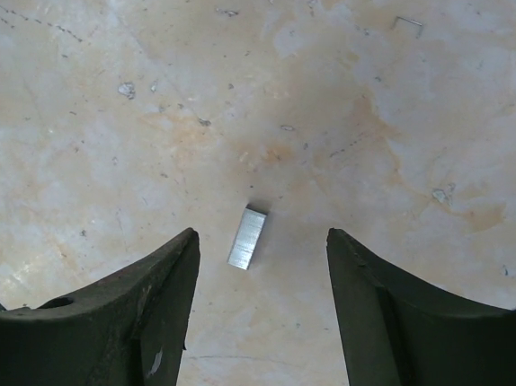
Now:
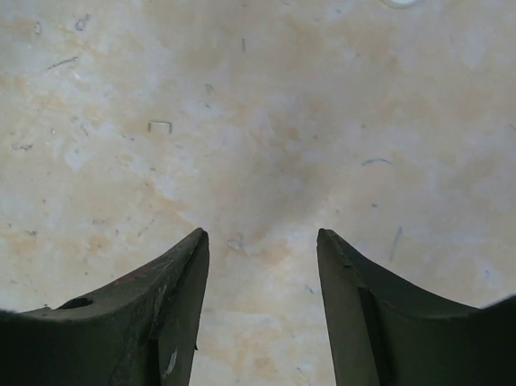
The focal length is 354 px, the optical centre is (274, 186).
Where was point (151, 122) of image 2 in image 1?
[399, 17]
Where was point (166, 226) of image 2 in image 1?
[368, 154]
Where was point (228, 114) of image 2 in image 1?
[501, 30]
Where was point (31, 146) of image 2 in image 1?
[237, 13]
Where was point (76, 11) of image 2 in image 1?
out of view
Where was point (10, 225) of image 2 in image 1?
[181, 107]
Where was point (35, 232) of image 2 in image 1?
[208, 123]
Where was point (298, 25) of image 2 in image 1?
out of view
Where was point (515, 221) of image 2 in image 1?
out of view
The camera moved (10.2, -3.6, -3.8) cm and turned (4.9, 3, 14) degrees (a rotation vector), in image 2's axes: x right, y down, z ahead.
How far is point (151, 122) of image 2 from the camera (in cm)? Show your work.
Same point in image 1: (399, 17)
Lens distortion: small
Without the rotation = (399, 17) rotated by (-4.9, -3, -14) degrees = (336, 33)
Disparity in x = 336 − 151 = 185 px
Pixels from centre = 336 − 274 = 62 px
Depth = (focal length × move right − pixels from centre × move ahead) ÷ disparity = (354 × 10.2 − 62 × (-3.8)) ÷ 185 = (3610.8 − (-235.6)) ÷ 185 = 3846.4 ÷ 185 = 20.8 cm
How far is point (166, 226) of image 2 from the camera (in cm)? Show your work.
Same point in image 1: (368, 154)
Lens distortion: small
Without the rotation = (368, 154) rotated by (-4.9, -3, -14) degrees = (341, 165)
Disparity in x = 341 − 166 = 175 px
Pixels from centre = 341 − 274 = 67 px
Depth = (focal length × move right − pixels from centre × move ahead) ÷ disparity = (354 × 10.2 − 67 × (-3.8)) ÷ 175 = (3610.8 − (-254.6)) ÷ 175 = 3865.4 ÷ 175 = 22.1 cm
